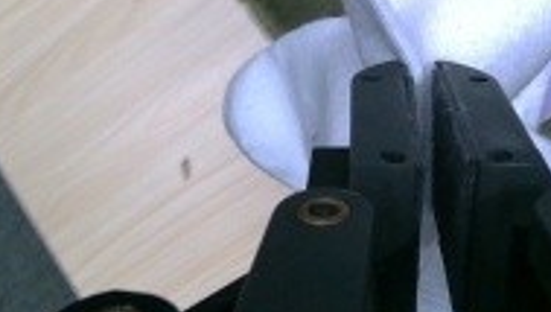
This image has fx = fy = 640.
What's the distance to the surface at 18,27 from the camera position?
48.2 cm
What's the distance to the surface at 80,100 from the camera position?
47.0 cm
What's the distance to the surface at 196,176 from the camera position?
44.9 cm
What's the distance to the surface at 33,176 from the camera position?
47.7 cm
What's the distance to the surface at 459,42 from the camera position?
14.3 cm
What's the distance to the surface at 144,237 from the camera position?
45.7 cm
